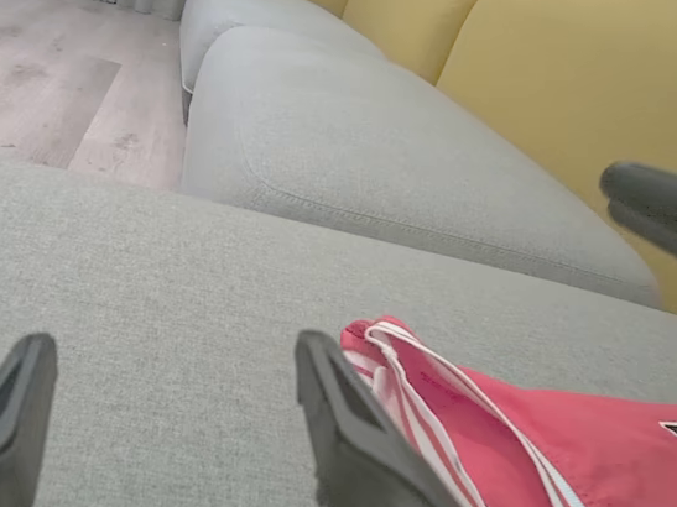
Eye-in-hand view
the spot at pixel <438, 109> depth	118.9 centimeters
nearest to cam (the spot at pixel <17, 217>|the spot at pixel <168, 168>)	the spot at pixel <17, 217>
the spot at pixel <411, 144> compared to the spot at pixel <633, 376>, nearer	the spot at pixel <633, 376>
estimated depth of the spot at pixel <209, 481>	22.4 centimeters
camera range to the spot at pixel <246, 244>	41.2 centimeters
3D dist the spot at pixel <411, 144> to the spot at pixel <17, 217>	61.6 centimeters
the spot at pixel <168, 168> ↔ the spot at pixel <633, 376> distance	125.2 centimeters
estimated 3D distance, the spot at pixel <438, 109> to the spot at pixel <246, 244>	84.8 centimeters
